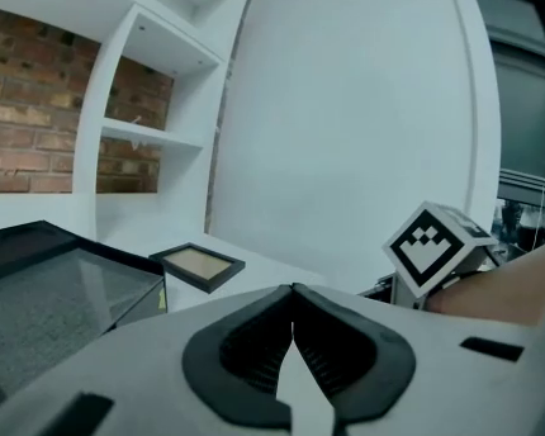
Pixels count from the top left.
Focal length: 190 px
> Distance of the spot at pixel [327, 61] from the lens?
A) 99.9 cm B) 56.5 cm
B
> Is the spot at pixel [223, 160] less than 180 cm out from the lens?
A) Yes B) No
A
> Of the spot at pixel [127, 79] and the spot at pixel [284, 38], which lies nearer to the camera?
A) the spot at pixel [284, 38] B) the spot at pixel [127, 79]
B
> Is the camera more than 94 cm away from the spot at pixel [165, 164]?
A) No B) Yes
A
